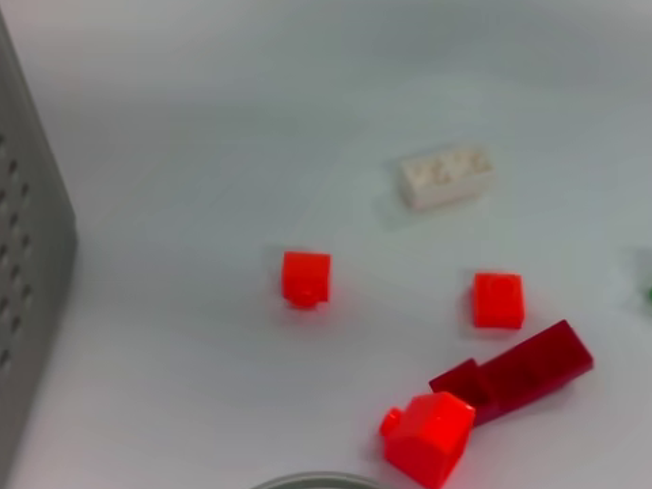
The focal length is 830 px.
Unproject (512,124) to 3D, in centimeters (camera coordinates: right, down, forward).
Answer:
(7.5, -4.8, 32.9)

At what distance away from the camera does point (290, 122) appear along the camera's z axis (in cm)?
33.0

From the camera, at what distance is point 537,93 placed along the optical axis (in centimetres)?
33.9

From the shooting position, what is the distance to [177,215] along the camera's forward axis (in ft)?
0.994

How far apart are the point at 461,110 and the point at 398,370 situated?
120mm

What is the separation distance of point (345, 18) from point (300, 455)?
201 millimetres

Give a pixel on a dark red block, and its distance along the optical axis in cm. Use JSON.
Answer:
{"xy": [518, 371], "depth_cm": 25.4}

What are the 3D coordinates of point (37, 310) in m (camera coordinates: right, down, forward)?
(-0.085, 0.019, 0.246)

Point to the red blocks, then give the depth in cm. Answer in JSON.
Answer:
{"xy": [429, 438], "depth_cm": 22.2}

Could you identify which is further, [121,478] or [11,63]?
[121,478]

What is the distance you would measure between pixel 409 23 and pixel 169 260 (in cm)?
15.6

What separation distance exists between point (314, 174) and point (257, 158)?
24 mm

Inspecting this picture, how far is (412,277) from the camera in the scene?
0.942ft

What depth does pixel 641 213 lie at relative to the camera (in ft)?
0.993

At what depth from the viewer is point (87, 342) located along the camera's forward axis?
27.3 cm

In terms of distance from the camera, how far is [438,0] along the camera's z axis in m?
0.372

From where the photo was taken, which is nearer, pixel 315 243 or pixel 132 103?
pixel 315 243

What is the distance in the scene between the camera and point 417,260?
292mm

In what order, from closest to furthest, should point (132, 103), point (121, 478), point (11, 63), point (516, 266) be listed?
point (11, 63) → point (121, 478) → point (516, 266) → point (132, 103)
